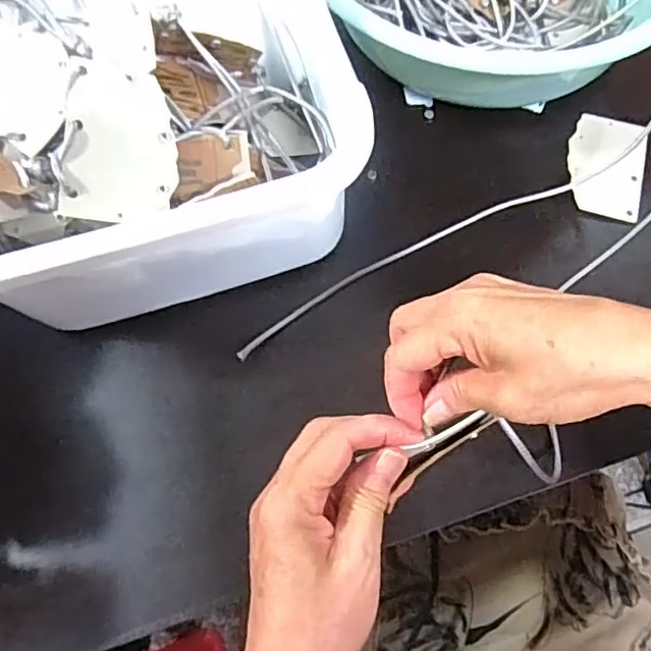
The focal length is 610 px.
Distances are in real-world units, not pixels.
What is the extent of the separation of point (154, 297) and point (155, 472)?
10.8 centimetres

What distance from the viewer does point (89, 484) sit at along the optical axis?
1.271 feet

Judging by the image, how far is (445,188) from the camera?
440 mm

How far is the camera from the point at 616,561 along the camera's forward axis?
463 millimetres

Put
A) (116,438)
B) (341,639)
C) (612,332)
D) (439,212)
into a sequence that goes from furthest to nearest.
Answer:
(439,212), (116,438), (341,639), (612,332)

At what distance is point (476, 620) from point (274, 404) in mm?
243

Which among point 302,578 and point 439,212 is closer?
point 302,578

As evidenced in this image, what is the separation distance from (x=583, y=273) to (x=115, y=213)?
299 mm

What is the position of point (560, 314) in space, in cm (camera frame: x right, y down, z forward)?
(9.9, -0.5, 24.2)

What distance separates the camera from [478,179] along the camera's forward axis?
439 millimetres

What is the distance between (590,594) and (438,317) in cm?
31.5

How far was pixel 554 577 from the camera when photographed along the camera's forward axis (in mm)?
459

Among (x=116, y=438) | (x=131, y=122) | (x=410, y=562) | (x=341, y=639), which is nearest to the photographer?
(x=341, y=639)

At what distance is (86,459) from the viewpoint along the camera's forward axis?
0.39m

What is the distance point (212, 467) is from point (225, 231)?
14.6 cm

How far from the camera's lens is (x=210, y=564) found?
368mm

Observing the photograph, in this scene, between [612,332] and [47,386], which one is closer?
[612,332]

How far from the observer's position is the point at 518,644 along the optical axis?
1.436 ft

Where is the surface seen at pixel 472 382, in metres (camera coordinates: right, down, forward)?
(0.071, 0.027, 0.281)

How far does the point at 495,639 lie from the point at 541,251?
0.29m

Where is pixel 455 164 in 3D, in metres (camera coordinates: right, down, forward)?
(0.101, -0.122, 0.445)

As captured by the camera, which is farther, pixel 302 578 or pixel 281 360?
pixel 281 360

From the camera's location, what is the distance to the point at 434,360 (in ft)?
0.89
